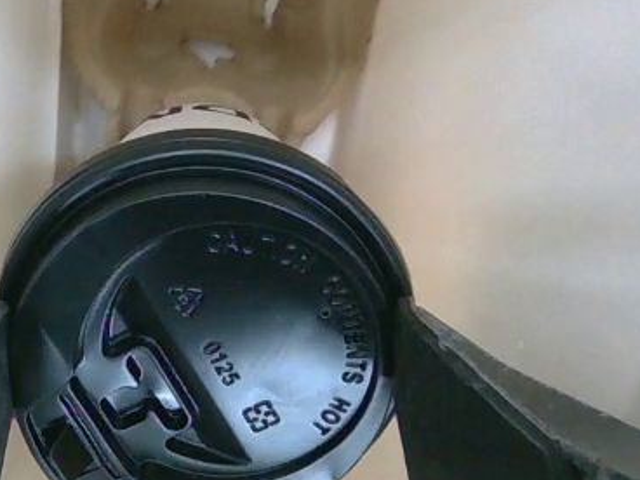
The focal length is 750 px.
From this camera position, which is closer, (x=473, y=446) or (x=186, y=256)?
(x=473, y=446)

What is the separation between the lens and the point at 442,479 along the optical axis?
118 mm

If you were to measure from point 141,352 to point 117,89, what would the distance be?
0.12 meters

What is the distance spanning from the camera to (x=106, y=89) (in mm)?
235

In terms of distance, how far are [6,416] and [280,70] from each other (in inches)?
6.14

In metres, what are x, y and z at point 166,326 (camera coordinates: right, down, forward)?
(-0.030, 0.017, 0.142)

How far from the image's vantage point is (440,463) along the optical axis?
0.12 m

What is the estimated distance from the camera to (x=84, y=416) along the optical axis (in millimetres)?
143

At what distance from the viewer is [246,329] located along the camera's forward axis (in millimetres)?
144

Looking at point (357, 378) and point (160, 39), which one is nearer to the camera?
point (357, 378)

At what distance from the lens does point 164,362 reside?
14.5 centimetres

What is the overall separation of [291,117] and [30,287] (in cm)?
13.8

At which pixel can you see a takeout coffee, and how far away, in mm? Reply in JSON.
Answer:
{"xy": [202, 374], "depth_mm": 146}

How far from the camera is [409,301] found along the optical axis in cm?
14.7

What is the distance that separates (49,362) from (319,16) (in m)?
0.15

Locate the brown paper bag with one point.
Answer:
(613, 166)

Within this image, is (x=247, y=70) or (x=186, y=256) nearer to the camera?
(x=186, y=256)

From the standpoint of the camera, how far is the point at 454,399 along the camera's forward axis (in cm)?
11.3

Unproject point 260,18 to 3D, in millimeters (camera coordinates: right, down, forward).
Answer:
(-20, -71, 241)
